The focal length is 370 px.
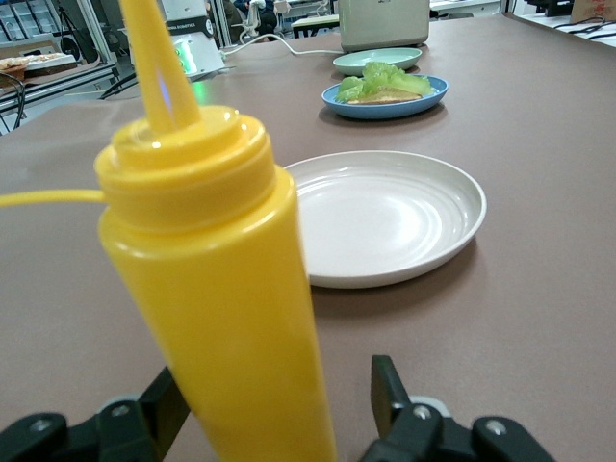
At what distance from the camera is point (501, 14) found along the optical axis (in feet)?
4.68

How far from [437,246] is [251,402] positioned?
0.20 meters

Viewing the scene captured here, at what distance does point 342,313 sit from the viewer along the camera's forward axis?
23.4 centimetres

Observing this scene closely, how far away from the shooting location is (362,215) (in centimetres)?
32.0

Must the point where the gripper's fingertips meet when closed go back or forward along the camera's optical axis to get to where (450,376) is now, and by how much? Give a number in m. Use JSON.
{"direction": "forward", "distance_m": 0.025}

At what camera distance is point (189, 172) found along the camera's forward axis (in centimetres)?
6.6

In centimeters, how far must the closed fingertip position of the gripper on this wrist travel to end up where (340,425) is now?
4.1

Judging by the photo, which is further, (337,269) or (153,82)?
(337,269)

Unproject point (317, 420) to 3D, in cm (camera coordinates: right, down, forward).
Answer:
(0.2, 6.2, 12.3)

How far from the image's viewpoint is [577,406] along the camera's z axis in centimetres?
16.8

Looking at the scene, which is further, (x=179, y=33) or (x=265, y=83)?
(x=179, y=33)

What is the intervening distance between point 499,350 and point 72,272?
322 millimetres

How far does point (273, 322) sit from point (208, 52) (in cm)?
114.9

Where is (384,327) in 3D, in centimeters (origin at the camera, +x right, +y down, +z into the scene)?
(4.4, 5.6, 22.0)

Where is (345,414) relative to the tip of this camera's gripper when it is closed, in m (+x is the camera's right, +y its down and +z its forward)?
(0.028, 0.028, 0.015)

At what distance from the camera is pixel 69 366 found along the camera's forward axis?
0.740ft

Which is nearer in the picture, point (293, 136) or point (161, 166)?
point (161, 166)

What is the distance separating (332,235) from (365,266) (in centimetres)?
4.9

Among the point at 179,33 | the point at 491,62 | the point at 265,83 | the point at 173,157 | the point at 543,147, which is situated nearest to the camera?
the point at 173,157

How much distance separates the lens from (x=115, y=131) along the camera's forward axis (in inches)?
26.73

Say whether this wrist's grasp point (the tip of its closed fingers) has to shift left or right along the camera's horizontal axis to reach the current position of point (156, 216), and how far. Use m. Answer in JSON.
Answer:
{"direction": "left", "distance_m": 0.018}

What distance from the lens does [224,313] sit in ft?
0.26

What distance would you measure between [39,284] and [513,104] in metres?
0.61

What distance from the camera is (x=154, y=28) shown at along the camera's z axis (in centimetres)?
7.1

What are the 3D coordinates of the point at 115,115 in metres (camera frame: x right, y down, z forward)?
(-0.414, -0.247, 0.784)

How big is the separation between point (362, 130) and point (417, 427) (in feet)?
1.51

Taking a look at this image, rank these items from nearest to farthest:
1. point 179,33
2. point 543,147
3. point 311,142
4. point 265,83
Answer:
point 543,147 < point 311,142 < point 265,83 < point 179,33
